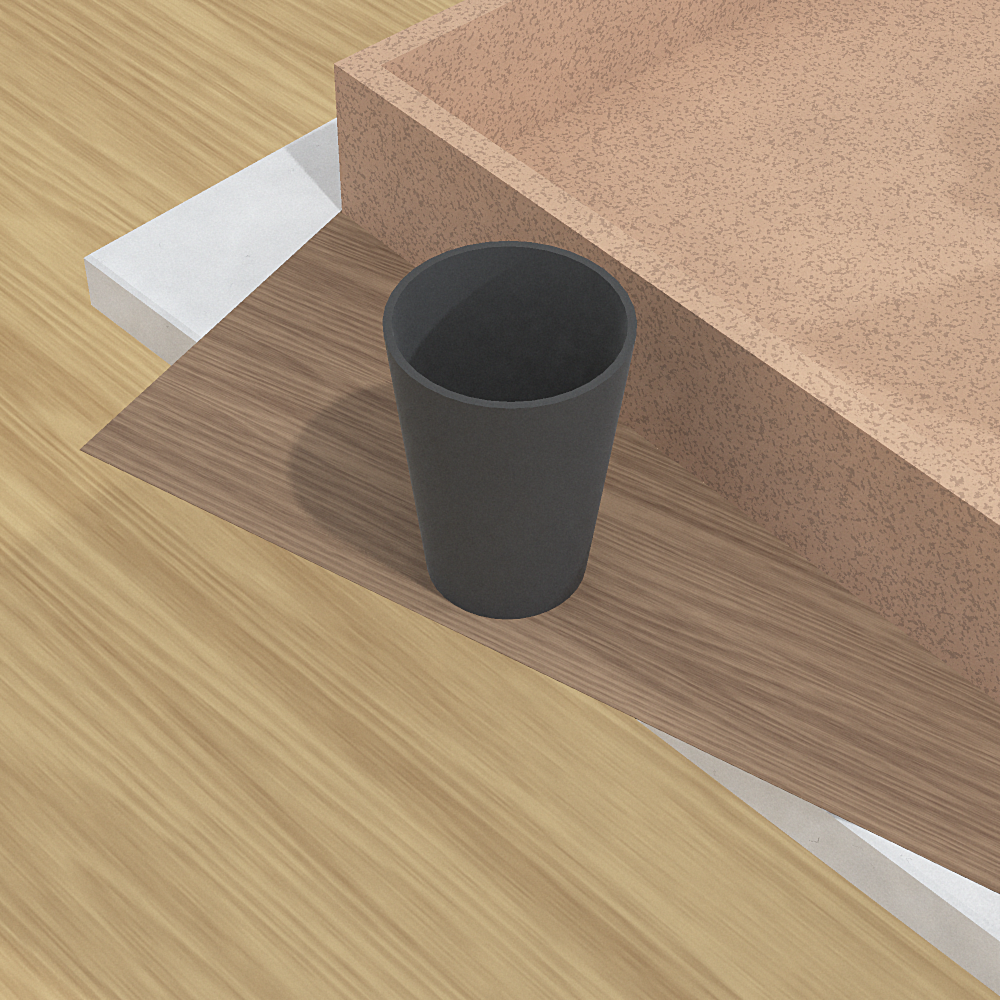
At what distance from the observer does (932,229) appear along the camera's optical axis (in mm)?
925

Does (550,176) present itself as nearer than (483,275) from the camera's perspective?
No

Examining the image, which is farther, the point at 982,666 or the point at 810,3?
the point at 810,3

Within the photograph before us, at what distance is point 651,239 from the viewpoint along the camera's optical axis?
3.016 ft

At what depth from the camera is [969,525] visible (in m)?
0.717

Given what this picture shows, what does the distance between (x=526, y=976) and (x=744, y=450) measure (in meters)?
0.725

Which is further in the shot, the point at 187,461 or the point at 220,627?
the point at 220,627

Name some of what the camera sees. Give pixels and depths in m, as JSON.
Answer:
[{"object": "cup", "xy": [500, 457], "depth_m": 0.705}]

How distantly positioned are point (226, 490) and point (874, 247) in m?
0.293

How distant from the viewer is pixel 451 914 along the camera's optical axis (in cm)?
146.9

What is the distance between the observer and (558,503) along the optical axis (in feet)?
2.394

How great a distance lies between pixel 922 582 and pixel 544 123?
322 millimetres

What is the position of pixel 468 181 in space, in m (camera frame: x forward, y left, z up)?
(0.847, 0.012, 0.122)

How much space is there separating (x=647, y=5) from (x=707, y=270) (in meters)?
0.146

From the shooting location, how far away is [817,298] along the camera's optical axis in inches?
35.18

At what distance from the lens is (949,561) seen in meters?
0.734

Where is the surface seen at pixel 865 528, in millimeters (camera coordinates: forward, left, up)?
(760, -126, -10)

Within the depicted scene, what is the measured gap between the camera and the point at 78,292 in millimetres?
1912
